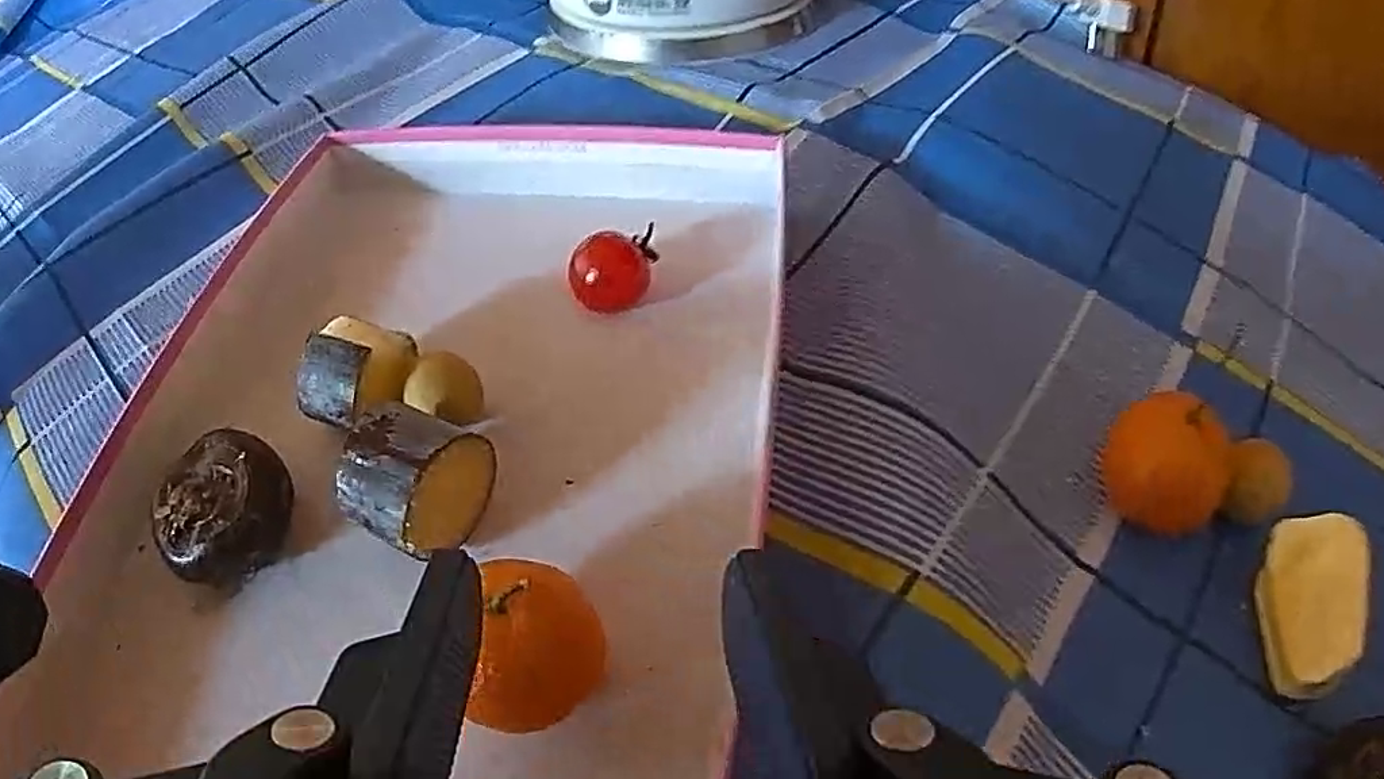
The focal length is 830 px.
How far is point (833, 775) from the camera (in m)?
0.069
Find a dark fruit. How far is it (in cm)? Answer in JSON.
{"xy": [223, 506], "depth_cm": 20.4}
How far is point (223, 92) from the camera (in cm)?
41.2
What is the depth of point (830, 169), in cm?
30.5
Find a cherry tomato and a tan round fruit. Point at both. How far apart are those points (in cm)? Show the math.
Cherry tomato: at (606, 275), depth ≈ 25.9 cm
Tan round fruit: at (1260, 482), depth ≈ 18.4 cm
Difference in the image plane ≈ 20.0 cm
Depth difference = 25.9 − 18.4 = 7.5 cm
Total distance = √(difference in the image plane² + depth difference²) = √(20.0² + 7.5²) = 21.4 cm
